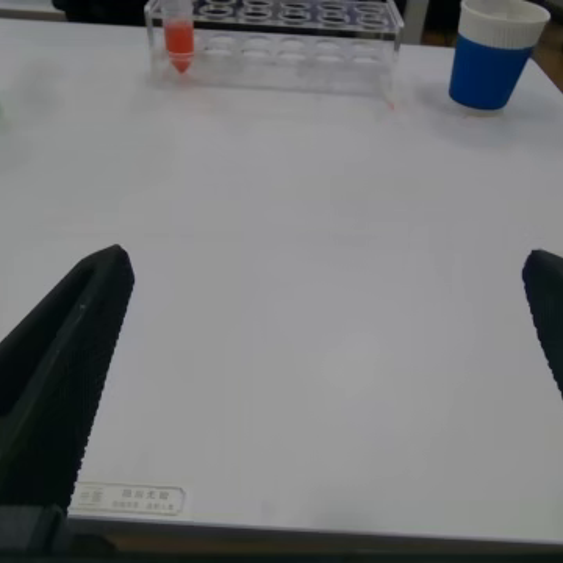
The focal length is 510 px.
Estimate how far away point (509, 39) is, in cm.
43.9
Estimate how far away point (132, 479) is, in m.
0.224
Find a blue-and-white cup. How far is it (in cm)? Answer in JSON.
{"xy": [501, 28], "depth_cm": 43.3}
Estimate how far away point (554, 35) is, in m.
2.923
